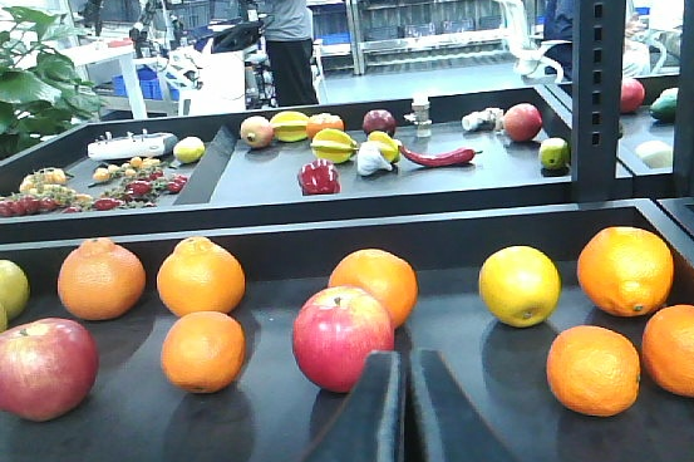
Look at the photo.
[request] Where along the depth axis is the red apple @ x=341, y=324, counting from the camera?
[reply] Maybe 55.0 cm.
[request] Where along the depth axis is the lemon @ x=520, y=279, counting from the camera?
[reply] Maybe 62.3 cm.
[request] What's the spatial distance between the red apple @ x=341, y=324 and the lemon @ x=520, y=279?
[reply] Somewhere around 19.0 cm.
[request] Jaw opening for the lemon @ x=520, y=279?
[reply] Something like 8.2 cm.
